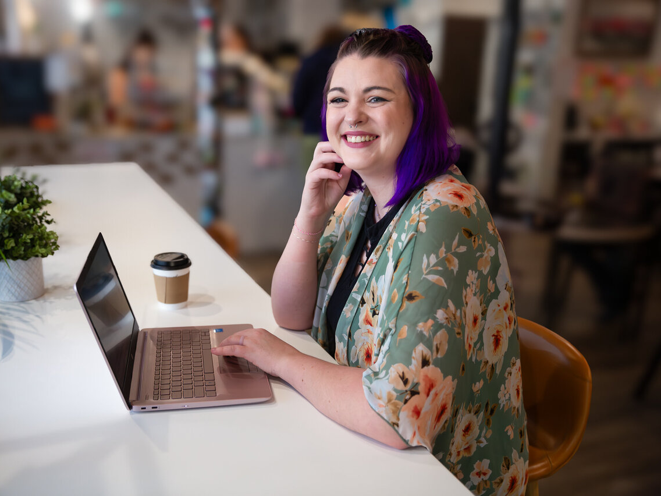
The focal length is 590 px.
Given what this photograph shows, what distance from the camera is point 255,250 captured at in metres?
4.35

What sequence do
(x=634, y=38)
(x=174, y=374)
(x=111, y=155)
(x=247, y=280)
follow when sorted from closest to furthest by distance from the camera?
1. (x=174, y=374)
2. (x=247, y=280)
3. (x=634, y=38)
4. (x=111, y=155)

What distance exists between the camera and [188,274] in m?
1.29

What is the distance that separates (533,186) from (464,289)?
107 inches

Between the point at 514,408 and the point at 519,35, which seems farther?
the point at 519,35

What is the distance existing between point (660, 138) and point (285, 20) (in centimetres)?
236

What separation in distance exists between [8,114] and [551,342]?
11.5 feet

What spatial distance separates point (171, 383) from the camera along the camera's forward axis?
996mm

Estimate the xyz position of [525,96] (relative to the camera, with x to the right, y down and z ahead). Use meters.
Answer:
(1.08, -0.84, 3.29)

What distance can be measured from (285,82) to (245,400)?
11.1 feet

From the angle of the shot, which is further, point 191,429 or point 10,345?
point 10,345

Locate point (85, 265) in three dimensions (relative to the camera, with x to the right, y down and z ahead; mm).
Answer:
(-386, 28, 930)

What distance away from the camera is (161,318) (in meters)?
1.26

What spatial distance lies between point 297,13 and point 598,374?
2783 mm

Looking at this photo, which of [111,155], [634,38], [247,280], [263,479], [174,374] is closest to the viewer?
[263,479]

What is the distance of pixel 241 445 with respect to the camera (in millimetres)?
856

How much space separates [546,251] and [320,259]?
243 centimetres

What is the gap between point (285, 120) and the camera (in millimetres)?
4130

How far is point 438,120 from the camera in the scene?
1141 millimetres

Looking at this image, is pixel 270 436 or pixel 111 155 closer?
pixel 270 436

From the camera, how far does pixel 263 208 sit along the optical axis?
433 cm

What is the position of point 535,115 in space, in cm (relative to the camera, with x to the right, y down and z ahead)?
(114, -74, 332)

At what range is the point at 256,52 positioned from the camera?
3.96 metres
